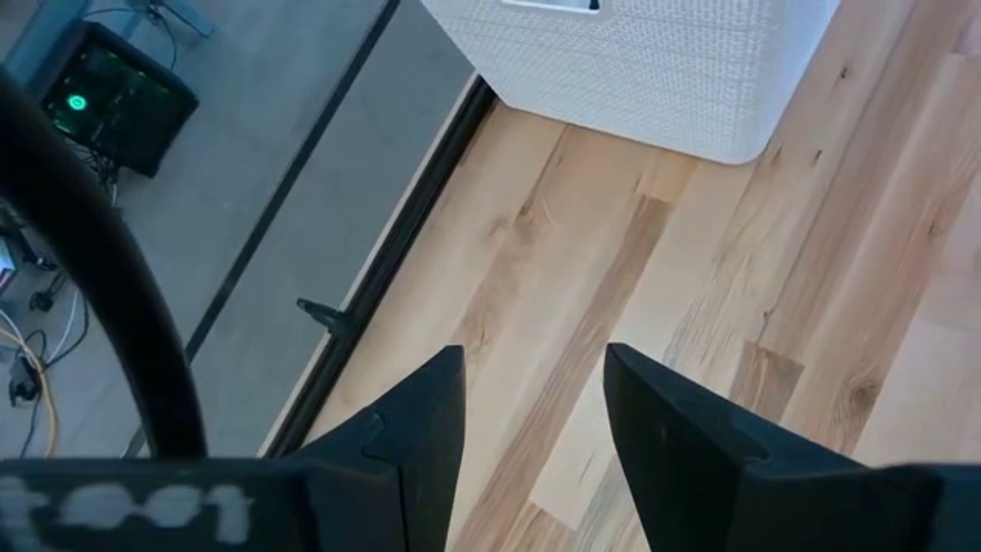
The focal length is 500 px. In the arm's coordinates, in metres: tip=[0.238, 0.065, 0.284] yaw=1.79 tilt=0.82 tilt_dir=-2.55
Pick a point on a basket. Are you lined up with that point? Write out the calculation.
Basket: at (659, 62)
Where the gripper would land if lowered straight down: (654, 452)
Gap right in the picture ≈ 0.043 m
Gap up in the picture ≈ 0.229 m
Picture right, in the arm's axes = (cos(yaw), sin(yaw)) = (cos(1.79), sin(1.79)) = (-0.217, 0.976)
Picture up, in the arm's axes = (-sin(yaw), cos(yaw)) = (-0.976, -0.217)
Move = gap right × picture right + gap up × picture up = 0.043 × (-0.217, 0.976) + 0.229 × (-0.976, -0.217) = (-0.233, -0.008) m
Target = tip + move = (0.238, 0.065) + (-0.233, -0.008) = (0.005, 0.057) m
Length of the move = √((-0.233)² + (-0.008)²) = 0.233 m
Lined up (within 0.02 m)? 0.233 ≥ 0.02, so no
